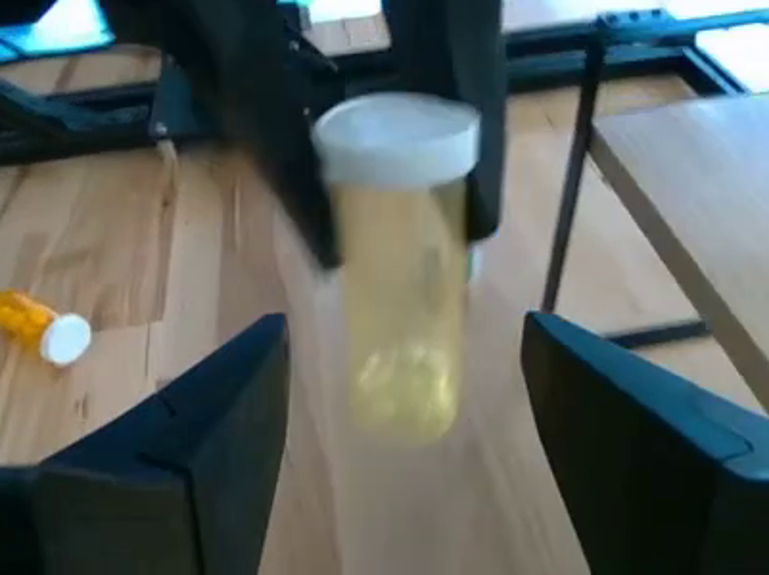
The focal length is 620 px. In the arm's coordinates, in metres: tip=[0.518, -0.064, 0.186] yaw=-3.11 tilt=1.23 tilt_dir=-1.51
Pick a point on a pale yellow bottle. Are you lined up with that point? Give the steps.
Pale yellow bottle: pixel (399, 259)
Going straight down, the gripper lands at: (418, 378)
Error right in the image ≈ -0.003 m
Error up in the image ≈ 0.010 m
Image right, in the arm's axes = (cos(yaw), sin(yaw)) = (cos(-3.11), sin(-3.11)) = (-1.000, -0.032)
Image up, in the arm's axes = (-sin(yaw), cos(yaw)) = (0.032, -1.000)
Move = error right × image right + error up × image up = -0.003 × (-1.000, -0.032) + 0.010 × (0.032, -1.000) = (0.003, -0.010) m
New position = tip + move = (0.518, -0.064) + (0.003, -0.010) = (0.521, -0.074) m
Distance to move = √(0.003² + (-0.010)²) = 0.010 m
Lined up (within 0.02 m)? 0.010 < 0.02, so yes
